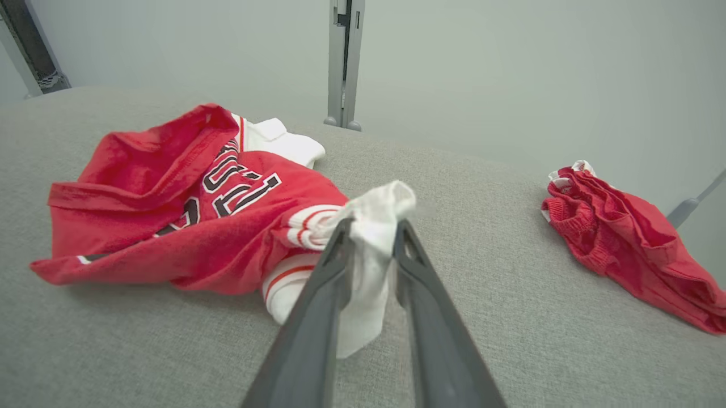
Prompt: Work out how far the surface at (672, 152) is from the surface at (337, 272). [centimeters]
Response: 96.0

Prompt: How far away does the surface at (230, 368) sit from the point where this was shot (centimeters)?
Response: 17.1

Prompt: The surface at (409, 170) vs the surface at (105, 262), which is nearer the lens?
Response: surface at (105, 262)

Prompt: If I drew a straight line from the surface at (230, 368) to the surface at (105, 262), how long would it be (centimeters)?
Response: 9.9

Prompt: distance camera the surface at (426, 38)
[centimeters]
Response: 63.1

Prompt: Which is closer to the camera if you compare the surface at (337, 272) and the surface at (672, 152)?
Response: surface at (337, 272)

